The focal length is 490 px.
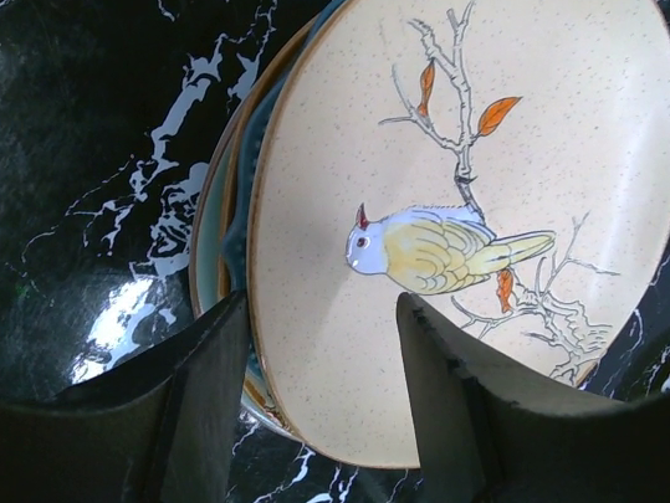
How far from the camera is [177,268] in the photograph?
0.19 meters

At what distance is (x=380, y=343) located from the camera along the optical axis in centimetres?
17.5

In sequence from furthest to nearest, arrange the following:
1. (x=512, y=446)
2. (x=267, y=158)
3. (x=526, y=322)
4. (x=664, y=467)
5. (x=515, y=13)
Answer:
1. (x=526, y=322)
2. (x=515, y=13)
3. (x=267, y=158)
4. (x=512, y=446)
5. (x=664, y=467)

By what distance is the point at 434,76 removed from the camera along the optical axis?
0.15 meters

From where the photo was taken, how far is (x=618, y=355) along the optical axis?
358 mm

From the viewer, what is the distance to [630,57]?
0.18 m

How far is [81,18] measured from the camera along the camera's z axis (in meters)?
0.15

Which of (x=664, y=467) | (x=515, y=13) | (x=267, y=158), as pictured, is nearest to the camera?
(x=664, y=467)

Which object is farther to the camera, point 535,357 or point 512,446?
point 535,357

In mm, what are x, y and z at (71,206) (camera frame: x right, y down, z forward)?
(-91, -15, 165)

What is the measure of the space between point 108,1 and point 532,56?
14.2 cm

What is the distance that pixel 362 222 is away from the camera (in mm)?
156

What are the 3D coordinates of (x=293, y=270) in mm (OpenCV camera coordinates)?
(-12, 5, 141)

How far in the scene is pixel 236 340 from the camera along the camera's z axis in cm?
12.4

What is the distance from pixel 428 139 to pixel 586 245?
0.10 meters

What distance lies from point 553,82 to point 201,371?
15.7cm

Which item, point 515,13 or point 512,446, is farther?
point 515,13

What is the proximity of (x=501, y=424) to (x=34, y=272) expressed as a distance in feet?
0.53

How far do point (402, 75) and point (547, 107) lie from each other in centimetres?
6.8

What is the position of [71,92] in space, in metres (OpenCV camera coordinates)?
(-0.086, -0.052, 0.155)

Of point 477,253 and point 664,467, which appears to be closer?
point 664,467

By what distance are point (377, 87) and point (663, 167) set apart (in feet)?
0.46

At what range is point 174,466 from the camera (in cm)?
7.6
